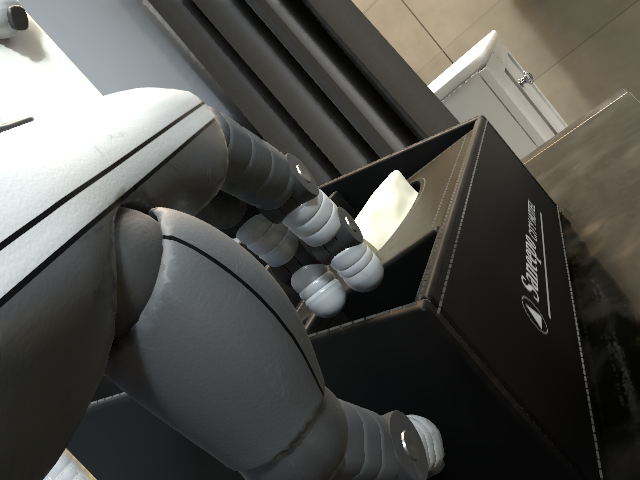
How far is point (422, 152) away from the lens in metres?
0.417

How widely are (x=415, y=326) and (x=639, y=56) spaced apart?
7.150 ft

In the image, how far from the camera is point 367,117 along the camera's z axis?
1.005 m

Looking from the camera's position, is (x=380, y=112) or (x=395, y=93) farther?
(x=380, y=112)

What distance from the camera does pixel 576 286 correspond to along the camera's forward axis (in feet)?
0.987

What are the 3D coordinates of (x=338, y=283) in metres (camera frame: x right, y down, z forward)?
(0.006, 0.015, 0.198)

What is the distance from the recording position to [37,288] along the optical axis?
2.52 inches

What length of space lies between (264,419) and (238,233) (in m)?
0.102

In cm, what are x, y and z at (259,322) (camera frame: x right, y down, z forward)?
(-1.0, 1.3, 9.0)

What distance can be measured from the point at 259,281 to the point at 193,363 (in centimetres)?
1.7

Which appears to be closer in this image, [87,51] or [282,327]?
[282,327]

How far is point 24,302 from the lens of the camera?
62 mm

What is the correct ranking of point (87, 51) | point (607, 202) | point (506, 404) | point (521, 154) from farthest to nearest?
point (521, 154)
point (87, 51)
point (607, 202)
point (506, 404)

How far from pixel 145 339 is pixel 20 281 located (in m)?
0.023

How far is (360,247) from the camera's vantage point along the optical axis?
18.7 centimetres

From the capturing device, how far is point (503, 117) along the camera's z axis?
123.2 centimetres

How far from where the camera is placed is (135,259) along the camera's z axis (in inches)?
3.23

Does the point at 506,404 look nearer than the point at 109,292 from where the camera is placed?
No

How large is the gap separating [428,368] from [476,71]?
3.804 ft

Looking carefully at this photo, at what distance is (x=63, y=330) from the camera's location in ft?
0.219

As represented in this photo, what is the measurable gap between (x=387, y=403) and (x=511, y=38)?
6.999 feet

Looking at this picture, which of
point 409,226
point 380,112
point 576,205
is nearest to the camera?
point 409,226

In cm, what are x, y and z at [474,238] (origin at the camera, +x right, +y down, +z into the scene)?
(6.1, -0.1, 22.6)
